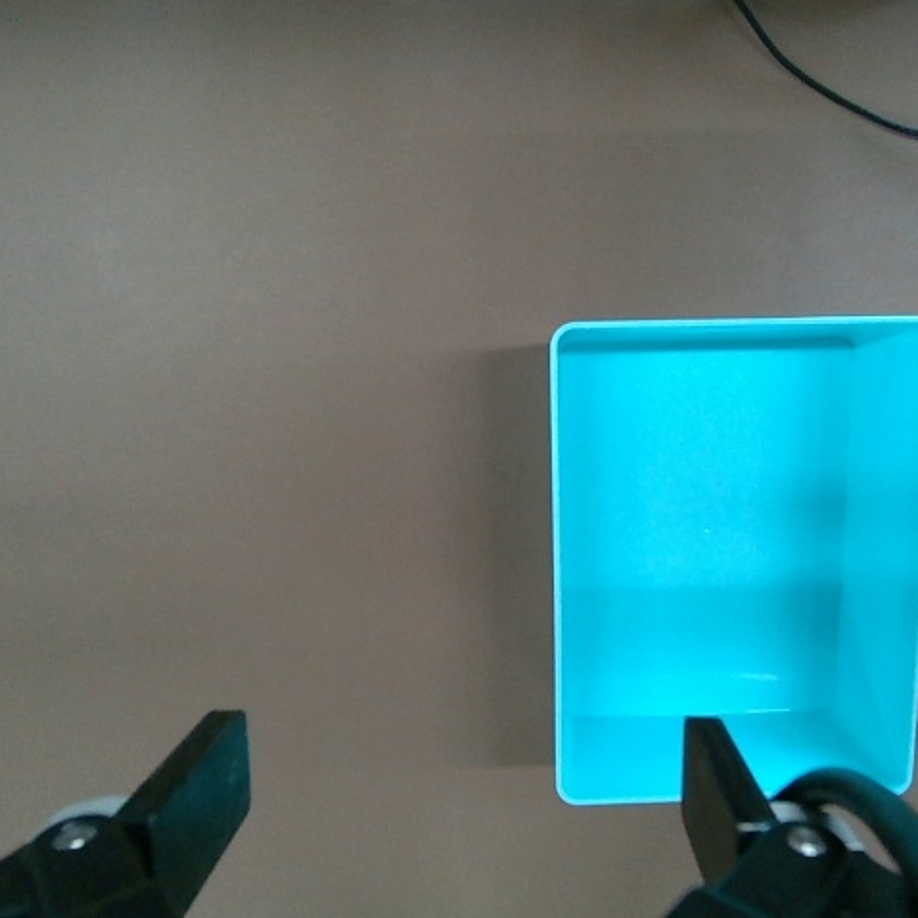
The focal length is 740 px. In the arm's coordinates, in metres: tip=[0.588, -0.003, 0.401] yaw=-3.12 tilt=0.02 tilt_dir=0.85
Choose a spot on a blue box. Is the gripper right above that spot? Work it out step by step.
Blue box: pixel (742, 462)
Spot straight below the gripper: (506, 472)
Error right in the image ≈ 0.179 m
Error up in the image ≈ 0.005 m
Image right, in the arm's axes = (cos(yaw), sin(yaw)) = (cos(-3.12), sin(-3.12)) = (-1.000, -0.022)
Image up, in the arm's axes = (-sin(yaw), cos(yaw)) = (0.022, -1.000)
Move = error right × image right + error up × image up = 0.179 × (-1.000, -0.022) + 0.005 × (0.022, -1.000) = (-0.179, -0.009) m
Goal = tip + move = (0.588, -0.003) + (-0.179, -0.009) = (0.409, -0.012) m
Length of the move = √((-0.179)² + (-0.009)²) = 0.179 m
Lined up (within 0.02 m)? 0.179 ≥ 0.02, so no
